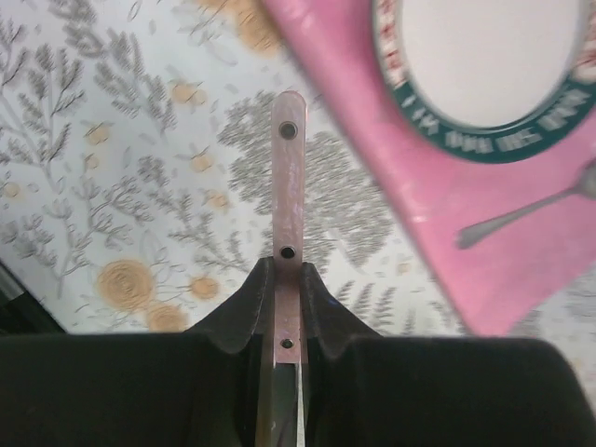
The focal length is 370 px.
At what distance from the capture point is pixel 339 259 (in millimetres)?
289

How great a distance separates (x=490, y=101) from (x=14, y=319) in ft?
1.254

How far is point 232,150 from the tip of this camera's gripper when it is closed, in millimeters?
134

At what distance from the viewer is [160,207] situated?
0.256m

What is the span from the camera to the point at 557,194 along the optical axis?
30.6 cm

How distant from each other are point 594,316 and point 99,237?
0.445 m

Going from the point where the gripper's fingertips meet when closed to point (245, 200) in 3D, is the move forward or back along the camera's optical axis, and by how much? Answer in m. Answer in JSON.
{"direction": "forward", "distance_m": 0.116}

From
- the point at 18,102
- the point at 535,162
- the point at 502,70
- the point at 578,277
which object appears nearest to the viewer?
the point at 18,102

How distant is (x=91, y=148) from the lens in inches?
9.45

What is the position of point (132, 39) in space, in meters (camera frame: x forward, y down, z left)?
(0.230, -0.119, 0.101)

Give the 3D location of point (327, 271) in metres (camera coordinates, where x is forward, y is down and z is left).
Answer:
(0.289, 0.035, -0.029)

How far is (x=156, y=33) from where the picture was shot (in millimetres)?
232

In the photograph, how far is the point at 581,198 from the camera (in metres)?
0.310

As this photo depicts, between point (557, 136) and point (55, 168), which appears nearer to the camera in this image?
point (55, 168)

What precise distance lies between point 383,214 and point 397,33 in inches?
5.07

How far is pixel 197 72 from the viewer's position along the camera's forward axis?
0.241m

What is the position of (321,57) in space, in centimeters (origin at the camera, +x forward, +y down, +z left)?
(24.4, -11.4, -2.1)

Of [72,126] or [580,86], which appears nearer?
[72,126]

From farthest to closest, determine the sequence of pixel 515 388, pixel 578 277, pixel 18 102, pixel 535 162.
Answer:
pixel 578 277, pixel 535 162, pixel 18 102, pixel 515 388

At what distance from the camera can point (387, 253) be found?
29.5cm

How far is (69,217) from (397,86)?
24.1 centimetres

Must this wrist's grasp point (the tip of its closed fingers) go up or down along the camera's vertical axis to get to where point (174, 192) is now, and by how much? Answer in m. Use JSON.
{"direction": "up", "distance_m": 0.042}

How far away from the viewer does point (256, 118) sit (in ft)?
0.834

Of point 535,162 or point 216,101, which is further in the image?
point 535,162

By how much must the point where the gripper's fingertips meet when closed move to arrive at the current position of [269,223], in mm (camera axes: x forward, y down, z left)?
(123, -20, 14)

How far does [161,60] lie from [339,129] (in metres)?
0.129

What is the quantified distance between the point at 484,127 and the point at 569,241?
5.39 inches
